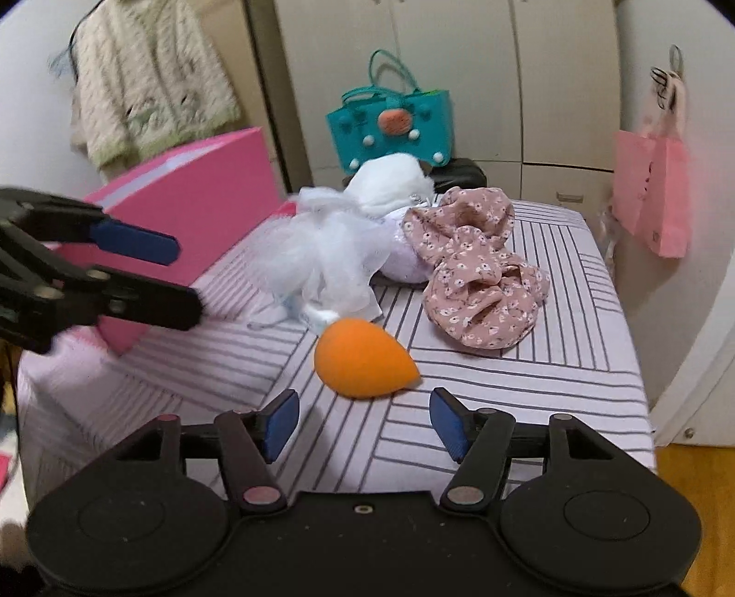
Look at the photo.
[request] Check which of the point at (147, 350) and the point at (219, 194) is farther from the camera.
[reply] The point at (219, 194)
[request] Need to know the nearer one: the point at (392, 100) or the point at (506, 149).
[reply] The point at (392, 100)
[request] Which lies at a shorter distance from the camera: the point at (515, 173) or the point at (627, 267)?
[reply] The point at (627, 267)
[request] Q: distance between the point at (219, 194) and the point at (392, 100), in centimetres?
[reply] 61.7 cm
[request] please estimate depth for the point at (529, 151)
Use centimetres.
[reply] 91.7 cm
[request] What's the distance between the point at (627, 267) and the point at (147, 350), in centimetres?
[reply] 113.3 cm
